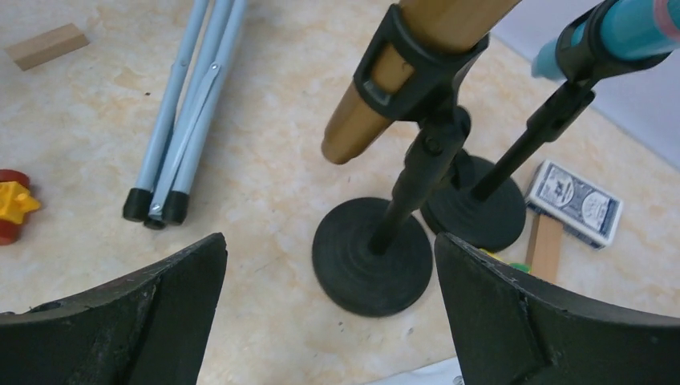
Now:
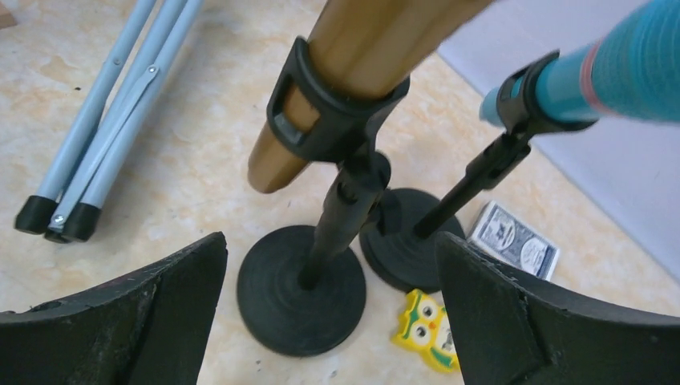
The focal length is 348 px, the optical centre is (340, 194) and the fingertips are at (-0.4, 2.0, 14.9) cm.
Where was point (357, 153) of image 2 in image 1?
[441, 108]
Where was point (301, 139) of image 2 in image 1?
[390, 100]
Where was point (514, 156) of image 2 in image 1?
[578, 104]
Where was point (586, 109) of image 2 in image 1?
[660, 43]
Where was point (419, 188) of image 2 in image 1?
[473, 154]
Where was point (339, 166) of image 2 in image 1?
[421, 124]
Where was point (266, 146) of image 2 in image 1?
[348, 113]
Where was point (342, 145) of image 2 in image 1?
[428, 100]
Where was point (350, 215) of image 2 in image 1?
[433, 167]
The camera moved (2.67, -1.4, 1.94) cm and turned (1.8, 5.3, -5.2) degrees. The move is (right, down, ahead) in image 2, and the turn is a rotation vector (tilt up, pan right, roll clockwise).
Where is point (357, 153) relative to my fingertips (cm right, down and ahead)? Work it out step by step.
Same point in image 1: (441, 108)
Lens distortion: small
With the camera's turn undone = (441, 108) rotated by (-1.8, -5.3, 5.2) degrees = (413, 129)
Disparity in x = 413 − 357 = 56 px
Pixels from centre = 413 − 340 = 73 px
Depth = (focal length × move right − pixels from centre × move ahead) / disparity = (348 × 2.67 − 73 × 1.94) / 56 = (929.16 − 141.62) / 56 = 787.54 / 56 = 14.1 cm
Right of the camera = (x − centre x) × depth / focal length = (357 − 340) × 14.1 / 348 = 0.7 cm
Down from the camera = (y − centre y) × depth / focal length = (153 − 194) × 14.1 / 348 = -1.7 cm
Offset = (right, down, depth) − fingertips = (0.7, -1.7, 14.1) − (-0.4, 2.0, 14.9) = (1.1, -3.7, -0.8) cm
Would closing now pinch that exact spot? no
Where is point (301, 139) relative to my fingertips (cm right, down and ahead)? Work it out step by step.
Same point in image 1: (390, 100)
Lens distortion: small
With the camera's turn undone = (390, 100) rotated by (-1.8, -5.3, 5.2) degrees = (365, 116)
Disparity in x = 365 − 301 = 64 px
Pixels from centre = 365 − 340 = 25 px
Depth = (focal length × move right − pixels from centre × move ahead) / disparity = (348 × 2.67 − 25 × 1.94) / 64 = (929.16 − 48.5) / 64 = 880.66 / 64 = 13.8 cm
Right of the camera = (x − centre x) × depth / focal length = (301 − 340) × 13.8 / 348 = -1.5 cm
Down from the camera = (y − centre y) × depth / focal length = (139 − 194) × 13.8 / 348 = -2.2 cm
Offset = (right, down, depth) − fingertips = (-1.5, -2.2, 13.8) − (-0.4, 2.0, 14.9) = (-1.1, -4.2, -1.1) cm
Would closing now pinch that exact spot? no
